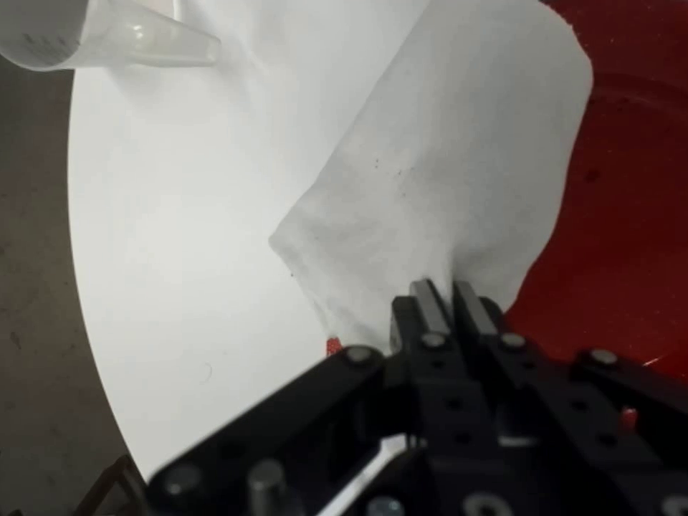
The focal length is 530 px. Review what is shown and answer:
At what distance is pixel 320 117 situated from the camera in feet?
1.08

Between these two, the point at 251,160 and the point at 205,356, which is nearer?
the point at 251,160

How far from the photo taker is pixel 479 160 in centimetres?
16.6

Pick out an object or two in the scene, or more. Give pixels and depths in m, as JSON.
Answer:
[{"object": "plate", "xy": [665, 214], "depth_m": 0.277}, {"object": "towel", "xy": [472, 135], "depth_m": 0.165}]

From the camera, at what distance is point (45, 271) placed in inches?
56.05

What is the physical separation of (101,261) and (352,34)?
26.1cm

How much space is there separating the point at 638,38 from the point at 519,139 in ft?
0.43

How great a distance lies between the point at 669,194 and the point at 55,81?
52.65 inches

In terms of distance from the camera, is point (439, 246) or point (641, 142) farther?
point (641, 142)

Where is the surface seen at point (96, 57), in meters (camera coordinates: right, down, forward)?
(-0.132, -0.107, 0.281)

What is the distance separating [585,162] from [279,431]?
0.810ft

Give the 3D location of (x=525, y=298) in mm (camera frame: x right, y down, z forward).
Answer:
(109, 24, 314)

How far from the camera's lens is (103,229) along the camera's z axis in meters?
0.41

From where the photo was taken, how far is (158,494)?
7.9 centimetres

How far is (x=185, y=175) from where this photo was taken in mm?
372

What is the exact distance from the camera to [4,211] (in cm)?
139.8

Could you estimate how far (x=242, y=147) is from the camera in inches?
13.87

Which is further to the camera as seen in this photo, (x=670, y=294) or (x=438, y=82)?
(x=670, y=294)
